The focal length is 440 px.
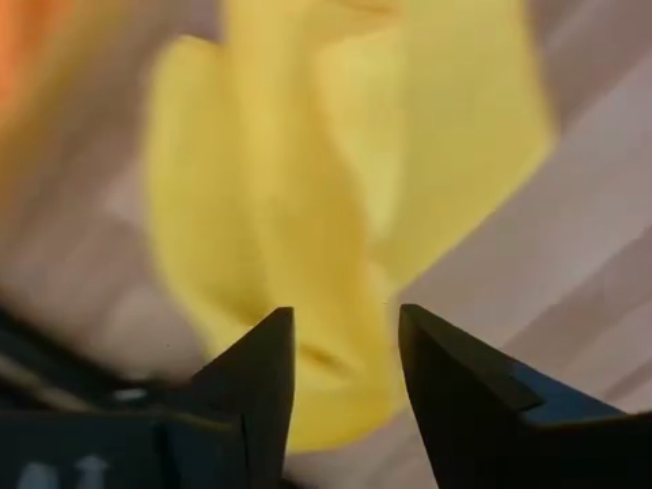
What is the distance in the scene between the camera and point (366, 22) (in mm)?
220

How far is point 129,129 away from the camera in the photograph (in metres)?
0.239

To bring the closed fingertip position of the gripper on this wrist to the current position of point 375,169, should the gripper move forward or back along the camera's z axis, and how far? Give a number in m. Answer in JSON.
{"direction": "forward", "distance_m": 0.132}

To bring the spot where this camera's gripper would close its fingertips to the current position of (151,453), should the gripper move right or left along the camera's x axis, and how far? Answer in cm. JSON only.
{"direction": "left", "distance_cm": 1.9}

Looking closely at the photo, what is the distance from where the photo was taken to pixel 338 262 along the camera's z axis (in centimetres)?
26.4

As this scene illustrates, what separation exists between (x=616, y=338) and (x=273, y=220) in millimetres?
252

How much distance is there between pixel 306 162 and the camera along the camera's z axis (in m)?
0.239

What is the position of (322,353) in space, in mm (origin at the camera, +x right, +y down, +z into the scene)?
(-3, 70, 280)

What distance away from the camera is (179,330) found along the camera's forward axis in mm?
291

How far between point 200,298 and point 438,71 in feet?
0.639

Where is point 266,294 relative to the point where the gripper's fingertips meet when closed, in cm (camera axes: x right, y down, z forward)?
(-4.3, 1.1, 17.0)

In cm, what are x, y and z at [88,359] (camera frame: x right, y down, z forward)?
(-16.4, 7.9, 29.4)

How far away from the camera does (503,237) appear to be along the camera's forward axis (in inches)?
10.93

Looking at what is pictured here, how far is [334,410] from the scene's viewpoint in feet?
0.967

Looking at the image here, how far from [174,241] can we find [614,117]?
0.263 meters

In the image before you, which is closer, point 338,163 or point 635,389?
point 338,163

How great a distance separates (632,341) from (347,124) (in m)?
0.255

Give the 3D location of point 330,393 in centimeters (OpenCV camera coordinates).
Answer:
(0.3, 9.7, 28.6)

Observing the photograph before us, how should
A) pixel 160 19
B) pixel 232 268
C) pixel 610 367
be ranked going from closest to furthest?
1. pixel 160 19
2. pixel 232 268
3. pixel 610 367

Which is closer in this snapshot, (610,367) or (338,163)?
(338,163)

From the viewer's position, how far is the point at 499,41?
229 millimetres

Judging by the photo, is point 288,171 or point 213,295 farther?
point 213,295

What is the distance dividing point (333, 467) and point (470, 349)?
312 mm

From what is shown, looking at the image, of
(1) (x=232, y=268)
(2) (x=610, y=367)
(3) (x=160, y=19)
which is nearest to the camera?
(3) (x=160, y=19)

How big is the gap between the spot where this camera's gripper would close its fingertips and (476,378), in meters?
0.045

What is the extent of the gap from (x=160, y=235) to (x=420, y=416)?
0.213m

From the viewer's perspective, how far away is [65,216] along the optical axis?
25.5 centimetres
